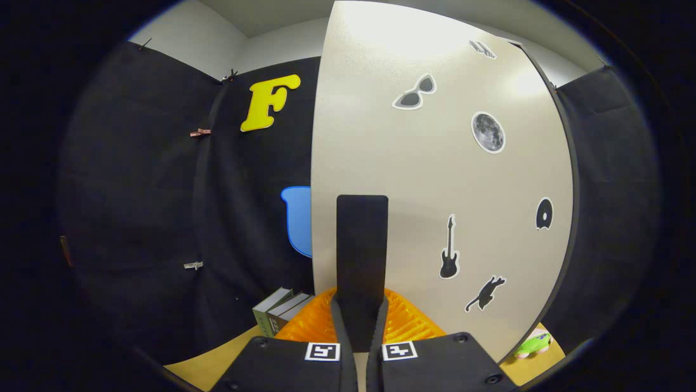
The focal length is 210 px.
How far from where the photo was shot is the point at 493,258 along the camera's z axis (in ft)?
0.492

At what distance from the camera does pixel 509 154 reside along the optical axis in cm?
15.0

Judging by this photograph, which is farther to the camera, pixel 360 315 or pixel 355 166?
pixel 355 166

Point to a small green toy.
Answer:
(533, 344)

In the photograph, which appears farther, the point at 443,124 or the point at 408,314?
the point at 443,124

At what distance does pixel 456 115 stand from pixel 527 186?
4.35 inches

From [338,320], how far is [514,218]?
18.6cm

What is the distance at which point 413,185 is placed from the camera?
15.7 centimetres

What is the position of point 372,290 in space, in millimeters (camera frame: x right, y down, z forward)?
(15, 69, 117)

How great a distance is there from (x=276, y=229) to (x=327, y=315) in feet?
1.637

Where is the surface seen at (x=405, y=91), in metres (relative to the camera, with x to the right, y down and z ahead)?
(0.050, -0.106, 0.155)

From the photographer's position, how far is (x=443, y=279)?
15.5cm

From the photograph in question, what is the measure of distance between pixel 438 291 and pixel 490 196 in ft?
0.361

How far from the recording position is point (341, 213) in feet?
0.397

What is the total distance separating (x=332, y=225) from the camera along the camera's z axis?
6.22 inches

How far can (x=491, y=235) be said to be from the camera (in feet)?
0.495

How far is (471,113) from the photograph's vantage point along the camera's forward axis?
0.497 ft

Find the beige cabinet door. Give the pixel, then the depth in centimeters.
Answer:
[431,185], 15.6 centimeters
